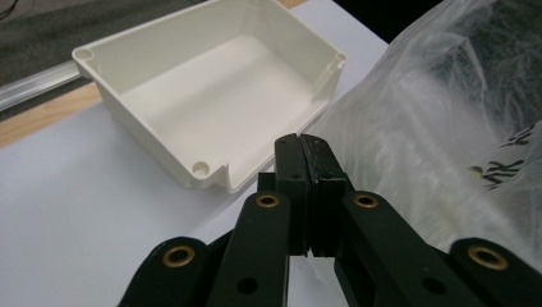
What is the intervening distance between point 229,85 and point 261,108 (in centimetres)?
6.0

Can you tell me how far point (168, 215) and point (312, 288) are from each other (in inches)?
7.03

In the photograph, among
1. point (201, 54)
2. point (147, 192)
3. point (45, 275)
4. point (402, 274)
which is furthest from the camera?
point (201, 54)

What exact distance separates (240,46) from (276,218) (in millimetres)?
445

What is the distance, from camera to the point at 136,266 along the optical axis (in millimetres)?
271

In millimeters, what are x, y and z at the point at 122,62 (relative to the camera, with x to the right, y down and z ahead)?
(-178, -110, 330)

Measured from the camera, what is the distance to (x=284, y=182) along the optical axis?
0.267 ft

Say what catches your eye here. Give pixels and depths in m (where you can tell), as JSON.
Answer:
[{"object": "box", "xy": [210, 83], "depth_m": 0.408}, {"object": "bag", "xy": [435, 127]}]

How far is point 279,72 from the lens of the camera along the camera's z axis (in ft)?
1.51

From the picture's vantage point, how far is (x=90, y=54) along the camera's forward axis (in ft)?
0.94

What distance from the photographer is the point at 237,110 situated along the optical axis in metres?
0.40

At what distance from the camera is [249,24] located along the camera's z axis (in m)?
0.47

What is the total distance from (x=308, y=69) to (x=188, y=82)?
7.69 inches

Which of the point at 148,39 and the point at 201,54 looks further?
the point at 201,54

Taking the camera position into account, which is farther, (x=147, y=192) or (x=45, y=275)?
(x=147, y=192)

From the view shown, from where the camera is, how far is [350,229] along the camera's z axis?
68 millimetres

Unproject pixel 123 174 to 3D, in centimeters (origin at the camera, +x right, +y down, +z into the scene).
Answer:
(-16.6, 2.3, 31.1)

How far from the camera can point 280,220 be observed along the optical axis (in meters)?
0.07
